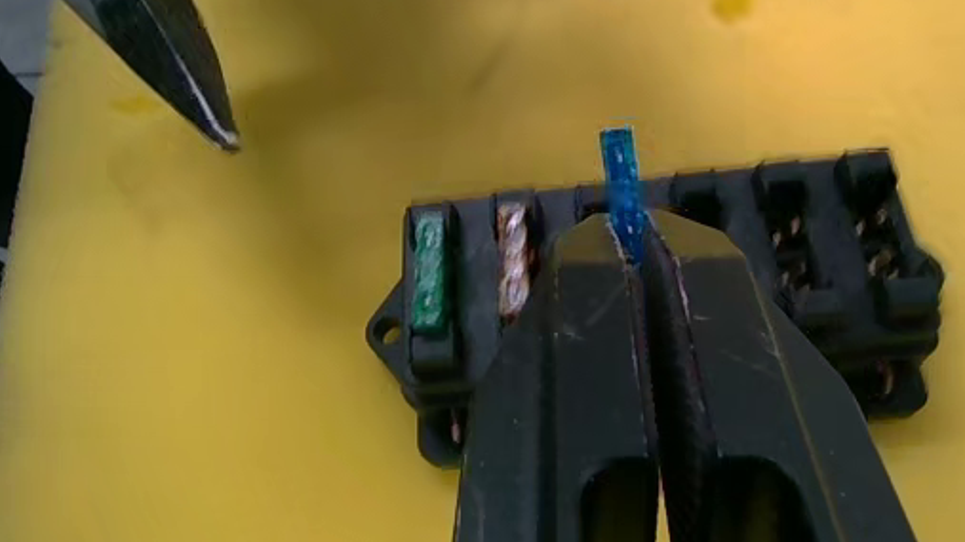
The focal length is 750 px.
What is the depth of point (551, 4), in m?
0.20
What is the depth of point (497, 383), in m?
0.07
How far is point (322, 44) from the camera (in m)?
0.20
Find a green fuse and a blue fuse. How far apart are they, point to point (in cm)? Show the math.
Green fuse: at (431, 303), depth ≈ 12.1 cm
Blue fuse: at (629, 217), depth ≈ 9.9 cm
Difference across the image ≈ 3.4 cm
Depth difference = 12.1 − 9.9 = 2.2 cm
Total distance = √(difference across the image² + depth difference²) = √(3.4² + 2.2²) = 4.0 cm
